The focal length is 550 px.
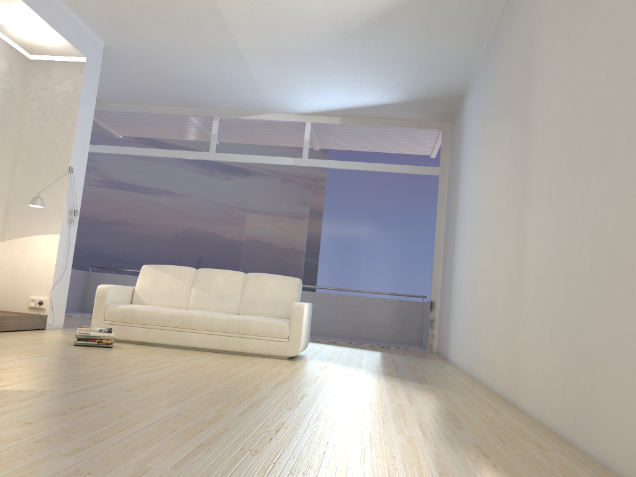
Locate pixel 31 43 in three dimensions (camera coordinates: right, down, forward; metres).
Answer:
(-3.30, -2.25, 6.35)

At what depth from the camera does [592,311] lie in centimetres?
259

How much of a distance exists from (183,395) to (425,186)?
20.8ft

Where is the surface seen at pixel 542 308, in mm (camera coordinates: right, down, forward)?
(1364, 428, 3346)

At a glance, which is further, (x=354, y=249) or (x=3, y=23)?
(x=354, y=249)

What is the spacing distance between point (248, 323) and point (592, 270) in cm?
351

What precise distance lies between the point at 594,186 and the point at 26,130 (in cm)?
626

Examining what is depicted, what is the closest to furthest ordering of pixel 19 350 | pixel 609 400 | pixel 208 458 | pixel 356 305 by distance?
pixel 208 458
pixel 609 400
pixel 19 350
pixel 356 305

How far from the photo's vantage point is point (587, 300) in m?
2.67

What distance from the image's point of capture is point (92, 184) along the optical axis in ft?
41.5

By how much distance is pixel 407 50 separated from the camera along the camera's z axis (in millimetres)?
6410

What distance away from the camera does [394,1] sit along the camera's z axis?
542 centimetres

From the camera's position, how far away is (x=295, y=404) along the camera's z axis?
310cm

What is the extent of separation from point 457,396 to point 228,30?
15.4 ft

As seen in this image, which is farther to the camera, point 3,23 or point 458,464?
point 3,23

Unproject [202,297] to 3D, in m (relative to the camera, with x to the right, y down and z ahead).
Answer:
(-1.28, 0.66, 6.09)

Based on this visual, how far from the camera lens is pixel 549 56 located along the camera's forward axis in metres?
3.63

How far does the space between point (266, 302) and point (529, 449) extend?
383 cm

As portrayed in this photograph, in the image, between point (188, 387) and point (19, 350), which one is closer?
point (188, 387)

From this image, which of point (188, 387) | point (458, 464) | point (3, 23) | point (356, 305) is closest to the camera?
point (458, 464)

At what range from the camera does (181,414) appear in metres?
2.57

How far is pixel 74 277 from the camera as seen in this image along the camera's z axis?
9645 millimetres

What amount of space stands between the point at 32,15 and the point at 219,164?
28.9 feet
